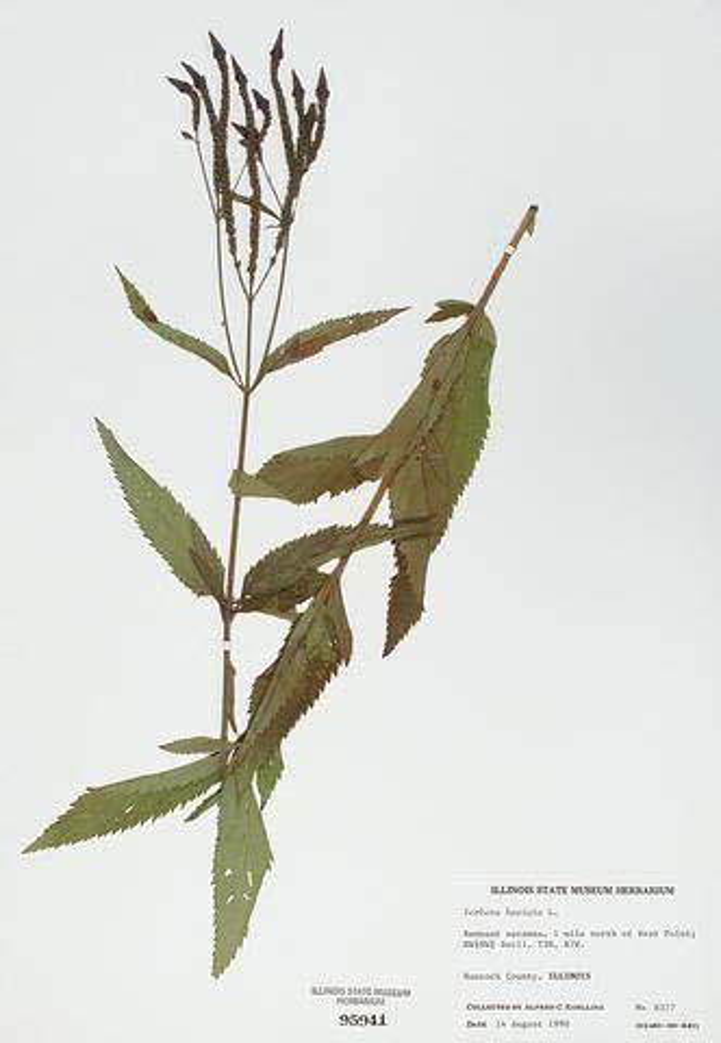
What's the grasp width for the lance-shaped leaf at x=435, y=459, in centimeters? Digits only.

3.9

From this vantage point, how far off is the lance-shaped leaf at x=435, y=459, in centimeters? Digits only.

73.1

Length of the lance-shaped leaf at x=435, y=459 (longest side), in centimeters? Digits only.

13.8

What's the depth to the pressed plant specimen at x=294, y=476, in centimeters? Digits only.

73.6

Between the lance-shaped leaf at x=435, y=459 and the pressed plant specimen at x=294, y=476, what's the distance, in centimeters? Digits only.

5.8

